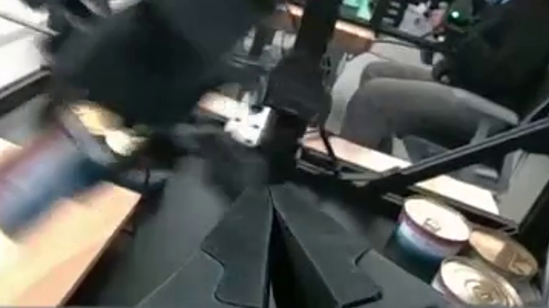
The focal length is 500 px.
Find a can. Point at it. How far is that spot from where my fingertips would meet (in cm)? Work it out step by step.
Where the fingertips would meet: pixel (273, 211), depth ≈ 11.0 cm
Can: pixel (471, 285), depth ≈ 52.0 cm
Ahead = object depth - fingertip depth = 52.0 - 11.0 = 41.0 cm
Right of the fingertips ≈ 24.8 cm
Down from the fingertips ≈ 15.1 cm
Distance = √(ahead² + right² + down²) = √(41.0² + 24.8² + 15.1²) = 50.2 cm
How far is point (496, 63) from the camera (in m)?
1.820
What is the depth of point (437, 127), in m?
1.919
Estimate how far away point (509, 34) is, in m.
1.790
